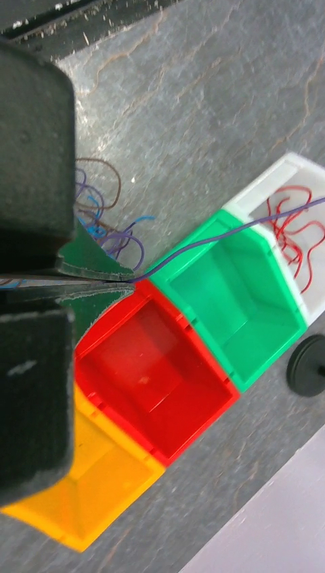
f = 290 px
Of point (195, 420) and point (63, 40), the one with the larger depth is point (195, 420).
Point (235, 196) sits 346 millimeters from the camera.
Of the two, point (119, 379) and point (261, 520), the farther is point (261, 520).
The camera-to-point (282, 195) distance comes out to 397 millimeters.
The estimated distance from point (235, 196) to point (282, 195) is 94 millimeters.
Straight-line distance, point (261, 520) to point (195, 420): 329 millimeters.
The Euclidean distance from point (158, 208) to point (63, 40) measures 180 millimeters.
